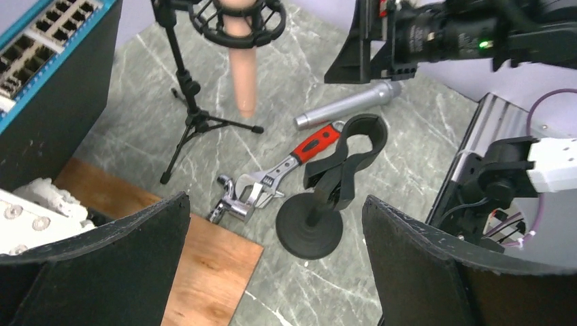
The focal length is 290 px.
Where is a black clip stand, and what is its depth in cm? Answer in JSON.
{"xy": [309, 220], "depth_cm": 45.6}
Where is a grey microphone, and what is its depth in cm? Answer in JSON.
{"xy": [385, 91], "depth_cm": 61.5}
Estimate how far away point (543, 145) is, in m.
0.391
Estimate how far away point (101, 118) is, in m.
0.536
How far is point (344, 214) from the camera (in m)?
0.500
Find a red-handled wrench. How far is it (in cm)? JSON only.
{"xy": [315, 144], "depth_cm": 54.0}
